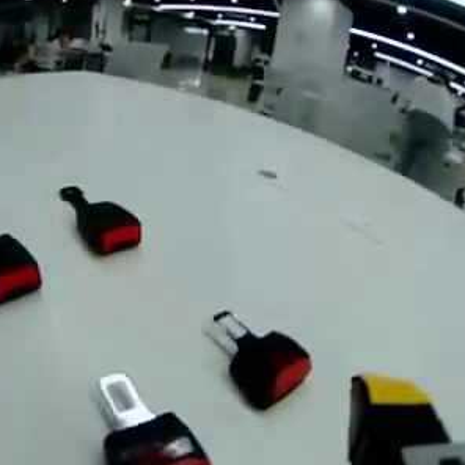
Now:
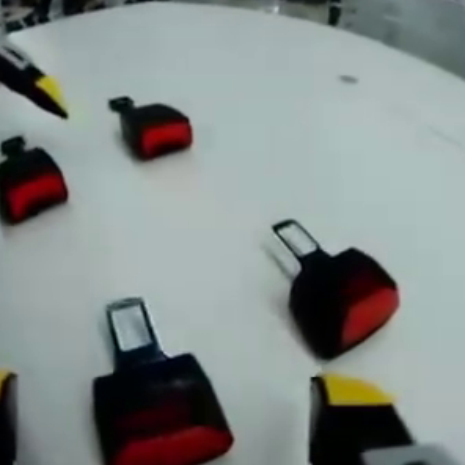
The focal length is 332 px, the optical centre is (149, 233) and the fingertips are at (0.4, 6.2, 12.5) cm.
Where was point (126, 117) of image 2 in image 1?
[79, 209]
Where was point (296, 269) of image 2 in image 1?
[233, 349]
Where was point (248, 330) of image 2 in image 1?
[203, 394]
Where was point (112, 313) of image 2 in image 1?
[102, 387]
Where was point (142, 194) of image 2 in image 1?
[102, 287]
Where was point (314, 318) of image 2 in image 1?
[250, 382]
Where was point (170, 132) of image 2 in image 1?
[125, 234]
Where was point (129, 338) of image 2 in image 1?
[121, 405]
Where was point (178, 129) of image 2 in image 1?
[131, 231]
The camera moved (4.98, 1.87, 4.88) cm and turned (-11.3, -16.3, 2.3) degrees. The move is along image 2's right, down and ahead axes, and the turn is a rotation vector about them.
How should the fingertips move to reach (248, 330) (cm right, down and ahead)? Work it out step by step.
Match in image 1: (203, 394)
Lens distortion: large, but it has little effect on this depth
With the camera's turn undone = (203, 394) rotated by (11.3, 16.3, -2.3) degrees = (305, 325)
Parallax in x = 305 - 248 = 57 px
Pixels from centre = 305 - 149 = 156 px
Depth = (focal length × move right - pixels from centre × move ahead) / parallax = (332 × 4.98 - 156 × 4.88) / 57 = (1653.36 - 761.28) / 57 = 892.08 / 57 = 15.7 cm
Right of the camera ≈ 5.0 cm
Down from the camera ≈ 4.9 cm
From the fingertips = (right, down, depth) - fingertips = (5.0, 4.9, 15.7) - (0.4, 6.2, 12.5) = (4.6, -1.3, 3.2) cm
Between the fingers? no
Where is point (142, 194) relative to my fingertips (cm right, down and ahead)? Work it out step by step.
Match in image 1: (102, 287)
Lens distortion: small
With the camera's turn undone = (102, 287) rotated by (11.3, 16.3, -2.3) degrees = (198, 221)
Parallax in x = 198 - 142 = 56 px
Pixels from centre = 198 - 149 = 49 px
Depth = (focal length × move right - pixels from centre × move ahead) / parallax = (332 × 4.98 - 49 × 4.88) / 56 = (1653.36 - 239.12) / 56 = 1414.24 / 56 = 25.3 cm
Right of the camera = (x - centre x) × depth / focal length = (142 - 149) × 25.3 / 332 = -0.5 cm
Down from the camera = (y - centre y) × depth / focal length = (194 - 233) × 25.3 / 332 = -3.0 cm
From the fingertips = (right, down, depth) - fingertips = (-0.5, -3.0, 25.3) - (0.4, 6.2, 12.5) = (-0.9, -9.2, 12.8) cm
Between the fingers? no
